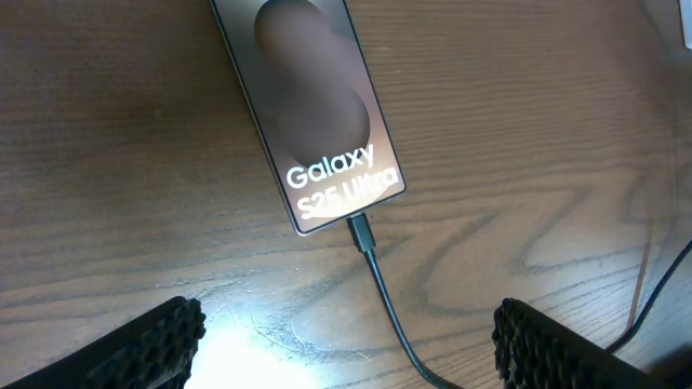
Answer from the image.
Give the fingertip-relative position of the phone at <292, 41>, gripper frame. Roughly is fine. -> Left 3 cm, then up 6 cm, then forward 15 cm.
